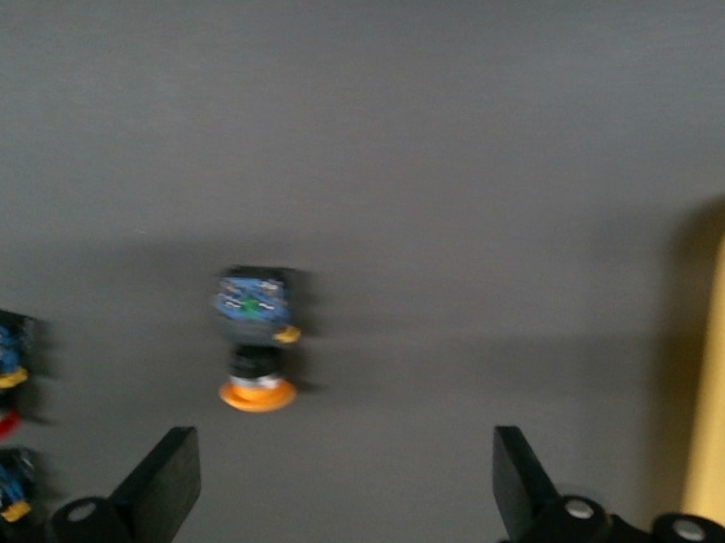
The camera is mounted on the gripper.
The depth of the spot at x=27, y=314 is thirty-two centimetres.
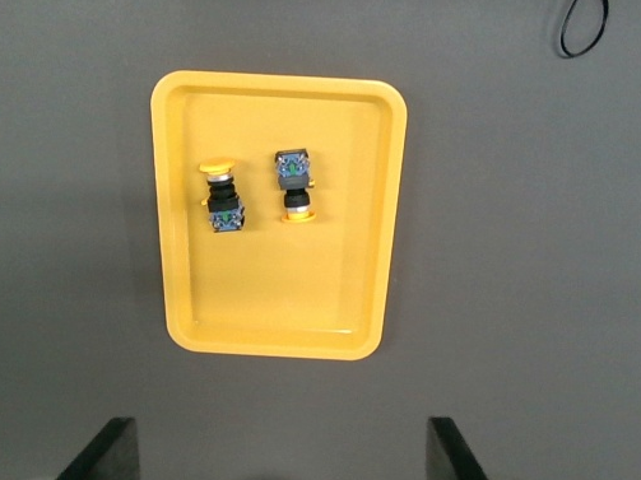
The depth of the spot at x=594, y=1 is fifty-one centimetres.
